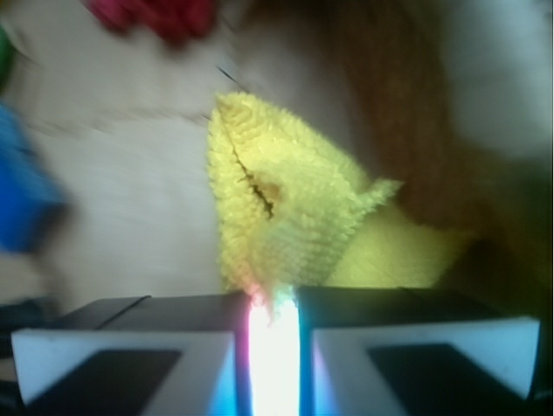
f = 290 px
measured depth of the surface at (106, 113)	12 cm.
